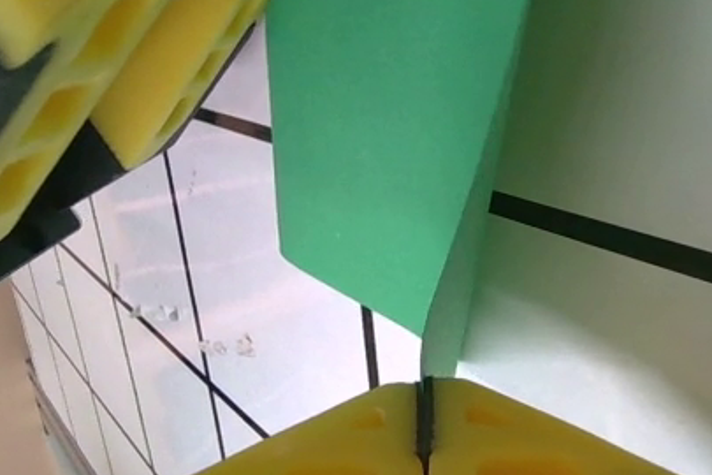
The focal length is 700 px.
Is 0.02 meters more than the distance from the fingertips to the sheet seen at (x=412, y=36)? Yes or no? No.
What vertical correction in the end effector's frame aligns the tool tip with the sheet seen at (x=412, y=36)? Up 0.042 meters.
